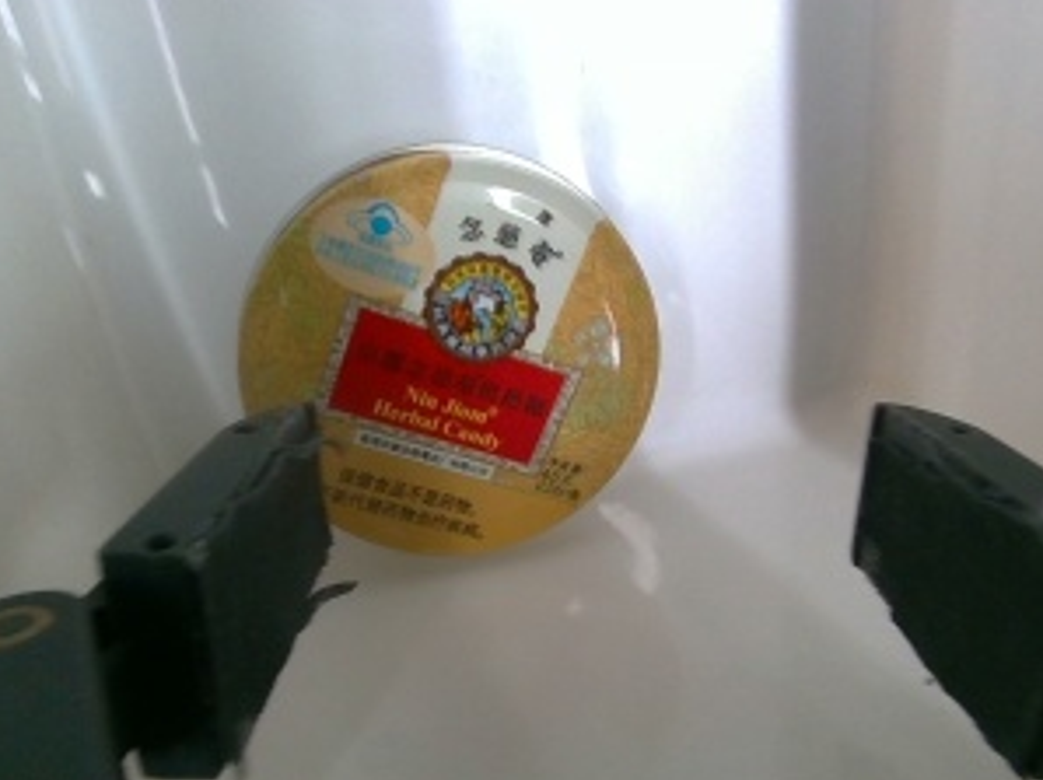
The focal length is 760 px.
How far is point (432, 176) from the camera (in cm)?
11.0
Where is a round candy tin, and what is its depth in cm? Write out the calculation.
Position in the image: (453, 309)
Opposite edges: (329, 184), (574, 507)
Size in the image = √((574 − 329)² + (507 − 184)²) = 405 px
Real size ≈ 6.8 cm
Depth = focal length × real size ÷ size in the image = 760 × 6.8 ÷ 405 = 12.8 cm
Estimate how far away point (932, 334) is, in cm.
17.0
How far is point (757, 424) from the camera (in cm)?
17.0
